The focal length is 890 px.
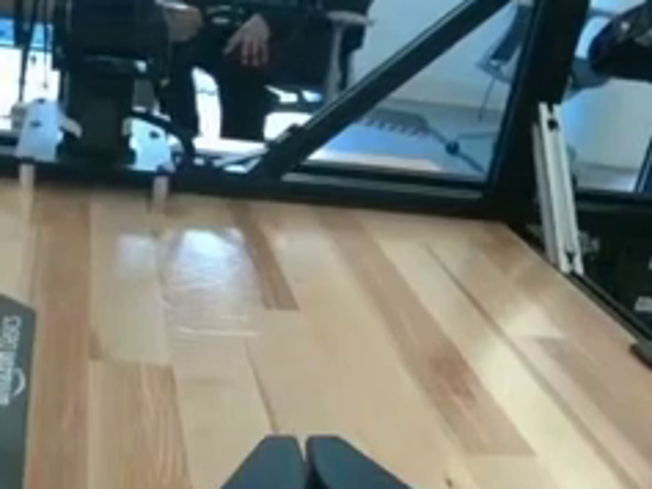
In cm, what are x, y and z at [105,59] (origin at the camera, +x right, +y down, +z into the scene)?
(-17.3, -14.4, 69.6)

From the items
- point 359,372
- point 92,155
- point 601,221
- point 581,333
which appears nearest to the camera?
point 359,372

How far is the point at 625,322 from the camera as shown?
2.106ft

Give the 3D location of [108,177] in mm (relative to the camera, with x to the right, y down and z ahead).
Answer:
(-178, -54, 720)

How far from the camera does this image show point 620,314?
65.0cm

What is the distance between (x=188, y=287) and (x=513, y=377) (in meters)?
0.206

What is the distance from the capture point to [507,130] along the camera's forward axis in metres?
0.787

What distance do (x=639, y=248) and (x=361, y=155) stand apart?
0.266 meters

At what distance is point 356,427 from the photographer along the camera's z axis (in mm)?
442

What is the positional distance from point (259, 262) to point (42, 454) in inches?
10.99

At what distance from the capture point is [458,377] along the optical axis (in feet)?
1.694

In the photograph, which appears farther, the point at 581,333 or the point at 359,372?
the point at 581,333

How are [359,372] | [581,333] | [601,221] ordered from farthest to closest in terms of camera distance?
[601,221] > [581,333] > [359,372]

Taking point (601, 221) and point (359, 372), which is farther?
point (601, 221)

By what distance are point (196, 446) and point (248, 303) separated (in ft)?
0.557

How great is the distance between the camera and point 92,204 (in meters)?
0.678

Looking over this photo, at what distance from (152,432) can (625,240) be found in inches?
22.20

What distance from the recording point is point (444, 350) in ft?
1.789

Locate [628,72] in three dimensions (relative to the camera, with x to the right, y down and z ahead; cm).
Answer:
(31.5, -17.8, 100.0)

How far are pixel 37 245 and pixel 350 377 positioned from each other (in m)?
0.238

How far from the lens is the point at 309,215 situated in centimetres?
73.9

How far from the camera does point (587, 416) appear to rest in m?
0.498
